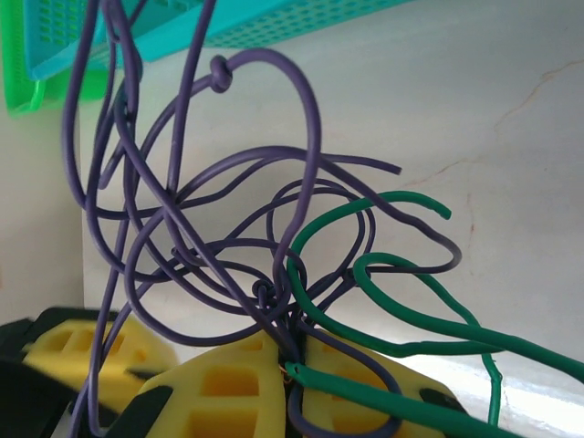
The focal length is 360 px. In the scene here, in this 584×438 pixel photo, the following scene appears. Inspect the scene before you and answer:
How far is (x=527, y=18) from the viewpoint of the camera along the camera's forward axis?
16.2cm

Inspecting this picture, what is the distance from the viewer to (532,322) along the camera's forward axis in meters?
0.17

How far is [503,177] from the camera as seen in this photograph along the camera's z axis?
0.17 meters

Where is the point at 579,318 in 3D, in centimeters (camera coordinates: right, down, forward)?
(12.4, 4.3, 15.3)

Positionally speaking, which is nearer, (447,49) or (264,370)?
(264,370)

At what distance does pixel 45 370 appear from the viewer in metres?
0.15

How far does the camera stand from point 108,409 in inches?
6.71

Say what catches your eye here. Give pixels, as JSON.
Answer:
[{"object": "cables", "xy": [274, 292]}]

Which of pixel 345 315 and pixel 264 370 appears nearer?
pixel 264 370

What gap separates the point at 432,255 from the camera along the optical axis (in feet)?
0.65

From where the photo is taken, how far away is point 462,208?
18.5 centimetres

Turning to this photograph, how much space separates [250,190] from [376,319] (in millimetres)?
148

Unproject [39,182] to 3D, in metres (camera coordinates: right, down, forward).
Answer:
(-0.452, -0.067, 0.640)

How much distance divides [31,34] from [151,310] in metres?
0.36

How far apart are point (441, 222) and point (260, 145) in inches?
6.28

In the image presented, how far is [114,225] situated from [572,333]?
531mm

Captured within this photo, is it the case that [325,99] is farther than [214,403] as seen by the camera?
Yes

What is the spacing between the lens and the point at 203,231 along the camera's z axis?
36.0 centimetres
